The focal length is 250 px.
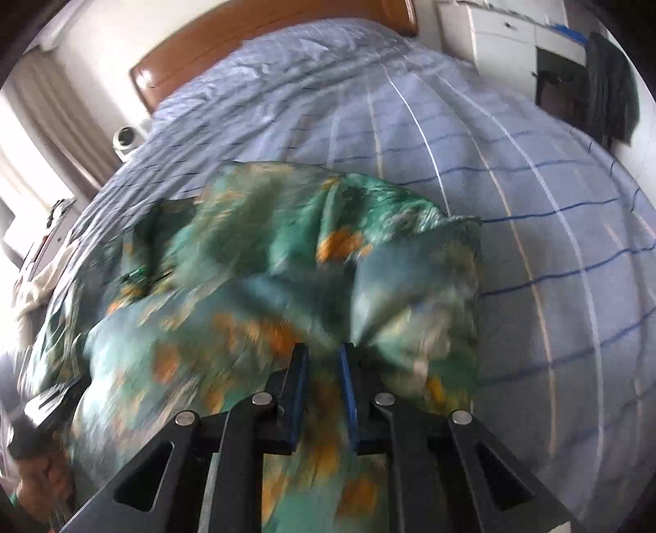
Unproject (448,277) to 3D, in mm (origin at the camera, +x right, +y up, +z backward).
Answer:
(51, 3, -95)

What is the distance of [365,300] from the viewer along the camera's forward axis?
0.105 meters

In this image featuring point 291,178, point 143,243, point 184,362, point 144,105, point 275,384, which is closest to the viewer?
point 275,384

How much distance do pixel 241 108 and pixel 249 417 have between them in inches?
27.38

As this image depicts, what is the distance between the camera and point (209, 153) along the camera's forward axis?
0.383 m

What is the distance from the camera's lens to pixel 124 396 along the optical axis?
0.366 feet

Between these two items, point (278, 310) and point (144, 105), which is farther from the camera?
point (144, 105)

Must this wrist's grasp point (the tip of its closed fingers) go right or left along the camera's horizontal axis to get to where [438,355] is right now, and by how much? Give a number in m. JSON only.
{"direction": "right", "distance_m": 0.042}

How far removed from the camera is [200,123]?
0.581 m

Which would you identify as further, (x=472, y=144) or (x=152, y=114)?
(x=152, y=114)

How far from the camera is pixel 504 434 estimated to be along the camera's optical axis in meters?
0.080

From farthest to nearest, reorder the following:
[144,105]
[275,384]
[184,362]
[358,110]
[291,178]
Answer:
[144,105]
[358,110]
[291,178]
[184,362]
[275,384]

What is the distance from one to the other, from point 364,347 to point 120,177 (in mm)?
1049

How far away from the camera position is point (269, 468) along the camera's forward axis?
0.081 metres

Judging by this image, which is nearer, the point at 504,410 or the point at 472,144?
the point at 504,410

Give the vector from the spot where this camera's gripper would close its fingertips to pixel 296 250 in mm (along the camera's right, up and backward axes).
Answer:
(-17, 56, -13)

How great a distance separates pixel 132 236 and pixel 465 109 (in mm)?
423

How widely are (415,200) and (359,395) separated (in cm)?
11.1

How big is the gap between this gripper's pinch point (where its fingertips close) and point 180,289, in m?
0.107

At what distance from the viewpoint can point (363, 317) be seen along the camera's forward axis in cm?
10.4

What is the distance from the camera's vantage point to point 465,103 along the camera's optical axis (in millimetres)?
229

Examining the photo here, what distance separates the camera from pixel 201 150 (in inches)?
16.14

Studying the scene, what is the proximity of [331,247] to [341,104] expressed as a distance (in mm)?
324

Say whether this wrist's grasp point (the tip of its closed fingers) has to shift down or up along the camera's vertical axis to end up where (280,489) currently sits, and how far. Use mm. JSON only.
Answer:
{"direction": "down", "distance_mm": 46}

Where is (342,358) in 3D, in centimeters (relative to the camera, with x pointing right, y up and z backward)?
(0.7, -2.9, -9.6)

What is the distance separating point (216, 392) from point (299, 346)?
0.148 ft

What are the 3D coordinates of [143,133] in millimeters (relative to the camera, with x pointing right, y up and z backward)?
(-1437, 1192, -1332)
